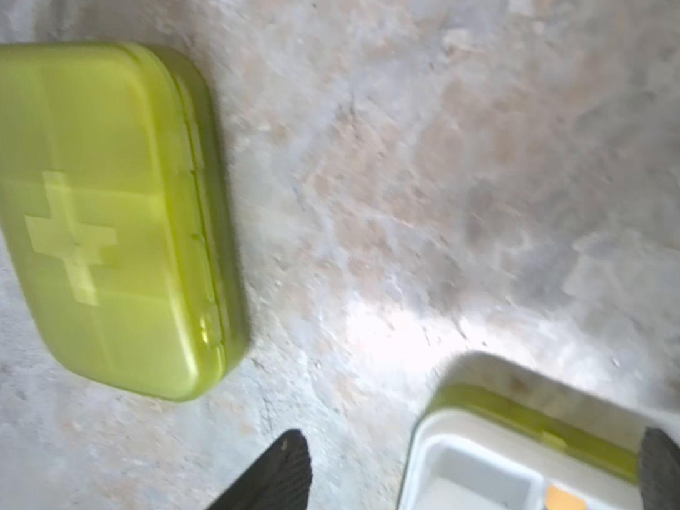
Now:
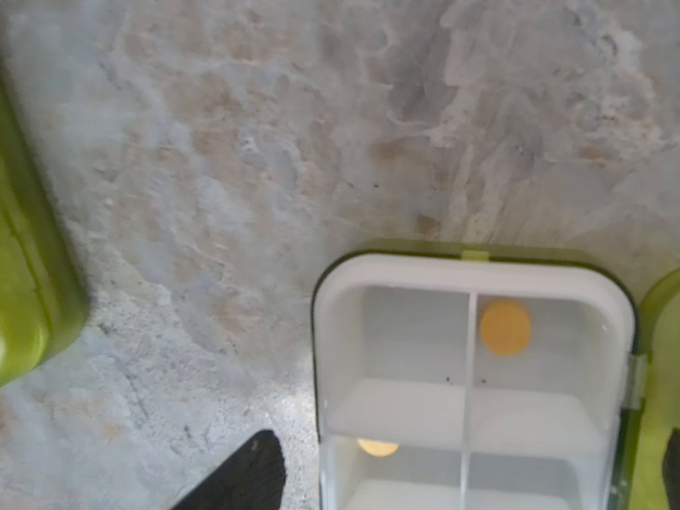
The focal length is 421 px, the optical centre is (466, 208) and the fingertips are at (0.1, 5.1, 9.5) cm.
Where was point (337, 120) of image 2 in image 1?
[465, 287]
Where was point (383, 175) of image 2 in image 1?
[492, 338]
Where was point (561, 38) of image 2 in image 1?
[678, 290]
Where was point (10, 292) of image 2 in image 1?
[208, 343]
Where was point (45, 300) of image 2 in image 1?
[225, 345]
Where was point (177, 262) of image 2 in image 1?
[317, 340]
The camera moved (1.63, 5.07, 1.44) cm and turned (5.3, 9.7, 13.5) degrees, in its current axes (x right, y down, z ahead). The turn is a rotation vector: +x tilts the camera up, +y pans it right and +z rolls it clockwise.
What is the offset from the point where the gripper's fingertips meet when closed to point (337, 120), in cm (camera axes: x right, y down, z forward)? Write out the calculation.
Same point in image 1: (465, 287)
Lens distortion: small
Corrected for the turn = (465, 287) rotated by (-5.3, -9.7, -13.5) degrees = (417, 336)
Parallax in y = 336 − 120 = 216 px
Pixels from centre = 336 − 208 = 128 px
Depth = (focal length × move down − pixels from centre × move ahead) ÷ parallax = (421 × 5.07 − 128 × 1.44) ÷ 216 = (2134.47 − 184.32) ÷ 216 = 1950.15 ÷ 216 = 9.0 cm
Right of the camera = (x − centre x) × depth ÷ focal length = (337 − 466) × 9.0 ÷ 421 = -2.8 cm
Down from the camera = (y − centre y) × depth ÷ focal length = (120 − 208) × 9.0 ÷ 421 = -1.9 cm
Offset = (right, down, depth) − fingertips = (-2.8, -1.9, 9.0) − (0.1, 5.1, 9.5) = (-2.9, -7.0, -0.5) cm
Would closing now pinch that exact spot? no
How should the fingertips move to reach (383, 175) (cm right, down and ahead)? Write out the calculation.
Same point in image 1: (492, 338)
Lens distortion: small
Corrected for the turn = (492, 338) rotated by (-5.3, -9.7, -13.5) degrees = (456, 380)
Parallax in y = 380 − 175 = 205 px
Pixels from centre = 380 − 208 = 172 px
Depth = (focal length × move down − pixels from centre × move ahead) ÷ parallax = (421 × 5.07 − 172 × 1.44) ÷ 205 = (2134.47 − 247.68) ÷ 205 = 1886.79 ÷ 205 = 9.2 cm
Right of the camera = (x − centre x) × depth ÷ focal length = (383 − 466) × 9.2 ÷ 421 = -1.8 cm
Down from the camera = (y − centre y) × depth ÷ focal length = (175 − 208) × 9.2 ÷ 421 = -0.7 cm
Offset = (right, down, depth) − fingertips = (-1.8, -0.7, 9.2) − (0.1, 5.1, 9.5) = (-1.9, -5.8, -0.3) cm
Would closing now pinch that exact spot? no
